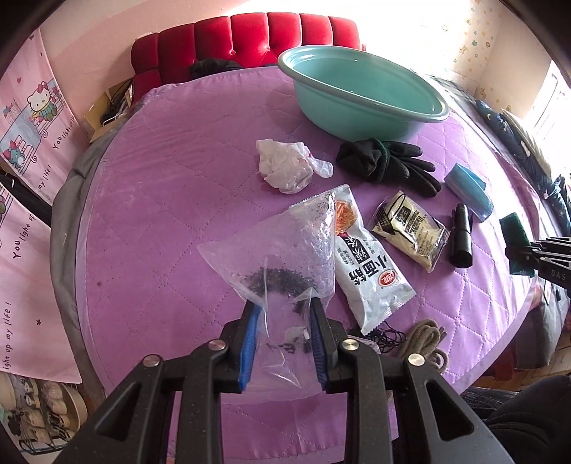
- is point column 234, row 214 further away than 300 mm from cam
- no
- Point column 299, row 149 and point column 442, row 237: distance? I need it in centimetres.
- 18.8 cm
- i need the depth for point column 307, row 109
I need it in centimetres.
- 26.6 cm
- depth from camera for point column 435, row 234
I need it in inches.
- 8.1 in
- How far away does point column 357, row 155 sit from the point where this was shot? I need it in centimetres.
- 22.1 cm
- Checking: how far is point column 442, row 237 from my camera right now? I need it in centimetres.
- 20.6 cm
